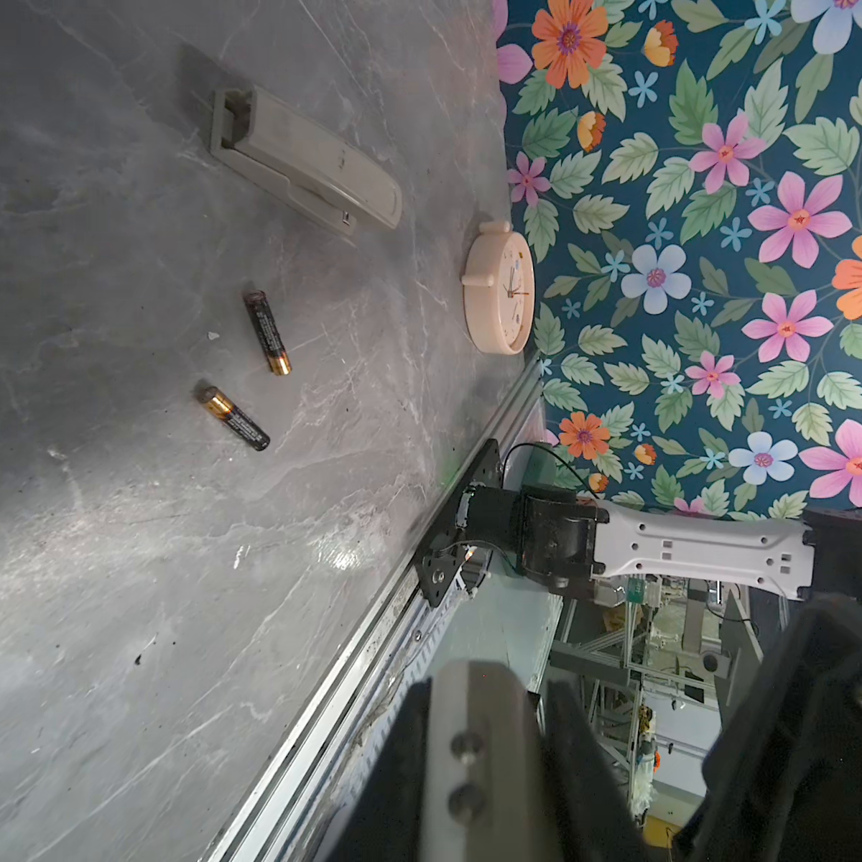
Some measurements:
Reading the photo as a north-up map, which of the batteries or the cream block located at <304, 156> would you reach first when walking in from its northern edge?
the cream block
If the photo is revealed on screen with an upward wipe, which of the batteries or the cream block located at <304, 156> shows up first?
the batteries
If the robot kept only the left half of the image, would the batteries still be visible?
yes
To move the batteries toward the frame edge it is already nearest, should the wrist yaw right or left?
right
